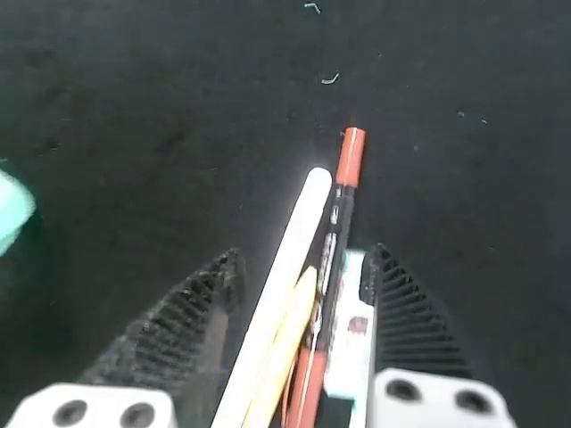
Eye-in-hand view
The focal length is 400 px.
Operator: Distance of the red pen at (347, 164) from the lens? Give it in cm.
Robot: Approx. 18.5 centimetres
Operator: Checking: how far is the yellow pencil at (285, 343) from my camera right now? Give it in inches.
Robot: Approx. 7.0 inches
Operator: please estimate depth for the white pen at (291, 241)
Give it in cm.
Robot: Approx. 18.2 centimetres
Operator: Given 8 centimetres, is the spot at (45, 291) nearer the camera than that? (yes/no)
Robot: No
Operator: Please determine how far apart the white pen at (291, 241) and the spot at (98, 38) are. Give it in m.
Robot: Approx. 0.127 metres
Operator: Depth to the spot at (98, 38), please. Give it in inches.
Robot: Approx. 7.3 inches
